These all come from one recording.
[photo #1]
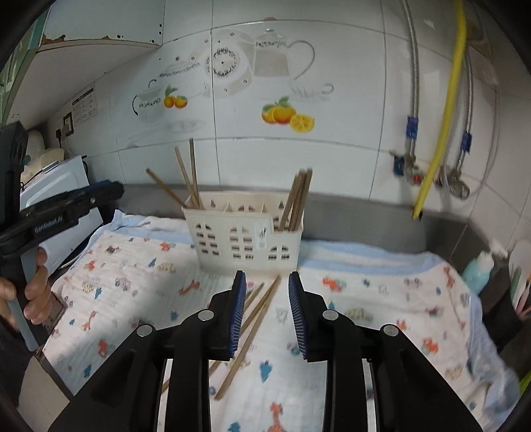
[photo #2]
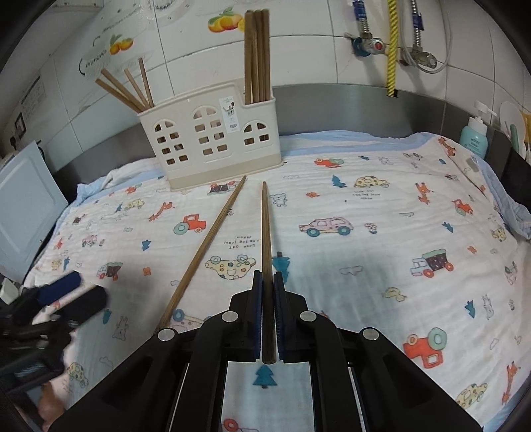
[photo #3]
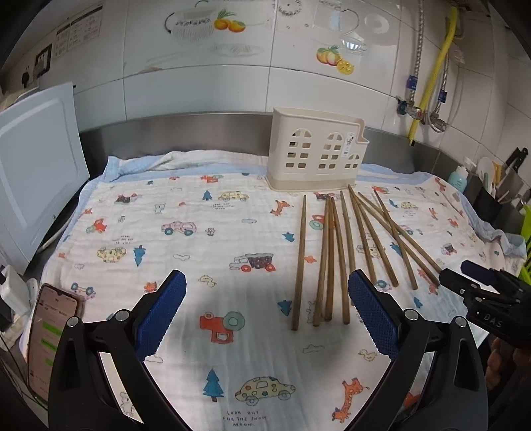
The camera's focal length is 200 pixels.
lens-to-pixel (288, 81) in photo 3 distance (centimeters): 38
